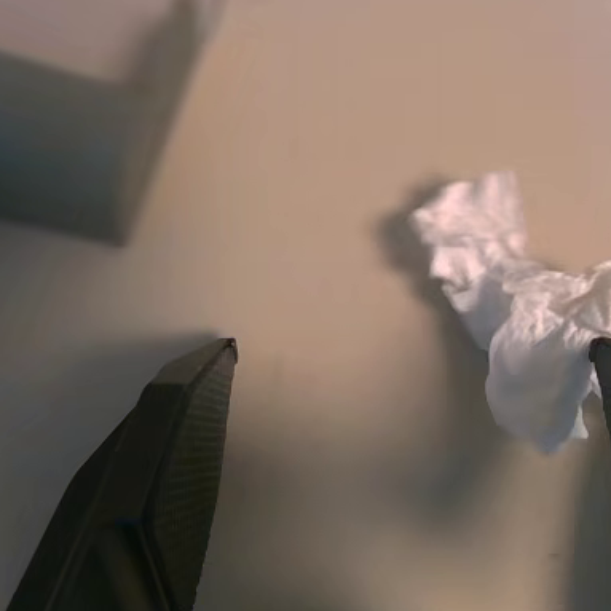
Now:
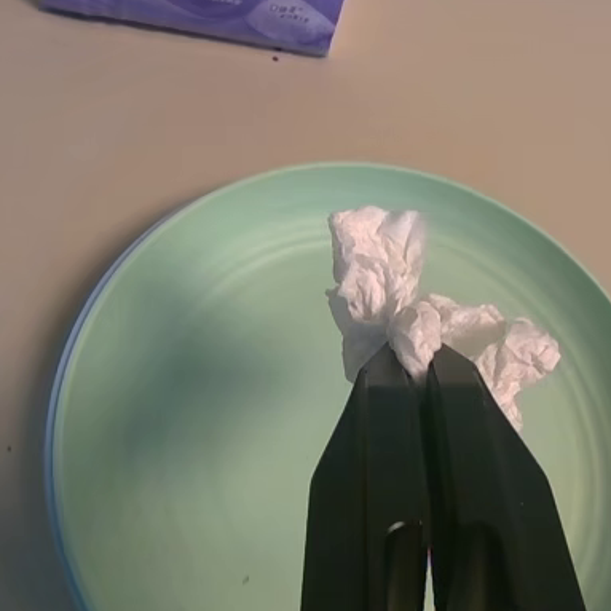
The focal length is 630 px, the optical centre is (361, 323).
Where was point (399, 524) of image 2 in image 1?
on the gripper
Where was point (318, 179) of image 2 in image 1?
out of view
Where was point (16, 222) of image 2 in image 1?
[587, 239]
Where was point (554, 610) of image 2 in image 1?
on the gripper
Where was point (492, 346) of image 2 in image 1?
moved
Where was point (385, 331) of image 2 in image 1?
moved
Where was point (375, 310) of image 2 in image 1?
moved
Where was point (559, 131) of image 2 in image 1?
out of view
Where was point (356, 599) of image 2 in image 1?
on the gripper
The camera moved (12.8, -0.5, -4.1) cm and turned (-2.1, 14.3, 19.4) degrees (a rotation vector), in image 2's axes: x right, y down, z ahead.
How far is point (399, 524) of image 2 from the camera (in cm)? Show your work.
Match in image 1: it moves with the camera, so can't triangulate
Depth by eye ≈ 8.1 cm
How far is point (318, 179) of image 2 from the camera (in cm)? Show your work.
Match in image 1: out of view, so can't triangulate
Depth by eye ≈ 23.6 cm
